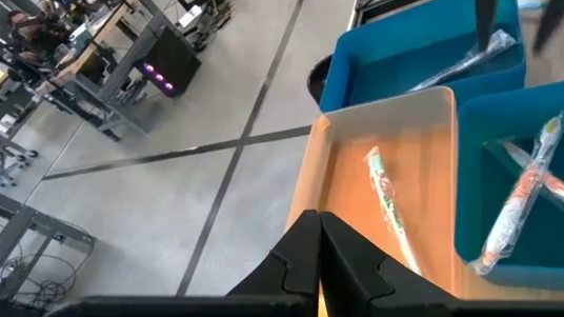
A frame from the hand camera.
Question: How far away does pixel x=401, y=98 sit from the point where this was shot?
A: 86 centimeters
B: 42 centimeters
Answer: B

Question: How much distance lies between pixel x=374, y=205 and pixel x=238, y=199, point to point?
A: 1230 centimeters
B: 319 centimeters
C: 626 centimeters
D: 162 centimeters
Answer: D

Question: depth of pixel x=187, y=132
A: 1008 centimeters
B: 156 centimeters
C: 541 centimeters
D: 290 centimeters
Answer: D

